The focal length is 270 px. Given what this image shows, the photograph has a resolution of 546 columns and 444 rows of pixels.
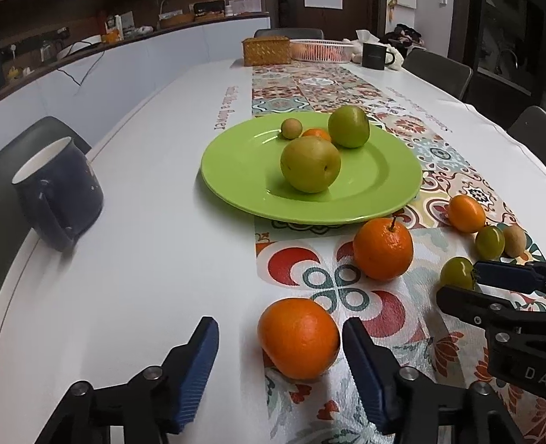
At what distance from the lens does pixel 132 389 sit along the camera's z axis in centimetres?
6.1

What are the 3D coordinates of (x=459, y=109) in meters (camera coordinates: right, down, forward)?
(0.459, -0.300, 0.505)

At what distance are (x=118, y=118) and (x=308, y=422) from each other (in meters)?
1.583

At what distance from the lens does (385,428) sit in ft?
0.177

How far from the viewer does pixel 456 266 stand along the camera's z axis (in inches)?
5.63

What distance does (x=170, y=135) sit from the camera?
377 millimetres

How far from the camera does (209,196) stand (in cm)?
24.8

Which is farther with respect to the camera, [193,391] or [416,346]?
[416,346]

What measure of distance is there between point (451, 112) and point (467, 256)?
486mm

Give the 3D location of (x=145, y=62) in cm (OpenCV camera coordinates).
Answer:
(-90.9, -117.5, 149.9)

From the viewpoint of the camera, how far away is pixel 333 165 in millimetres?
211

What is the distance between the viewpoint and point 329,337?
0.360 ft

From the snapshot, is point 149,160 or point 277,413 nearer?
point 277,413

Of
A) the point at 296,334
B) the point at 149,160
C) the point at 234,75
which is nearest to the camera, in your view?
the point at 296,334

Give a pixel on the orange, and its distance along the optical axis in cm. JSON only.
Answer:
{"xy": [298, 337], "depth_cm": 10.6}

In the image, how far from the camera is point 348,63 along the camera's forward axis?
0.852 m

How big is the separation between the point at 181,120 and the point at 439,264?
1.422 ft

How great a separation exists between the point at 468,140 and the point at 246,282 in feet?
1.480
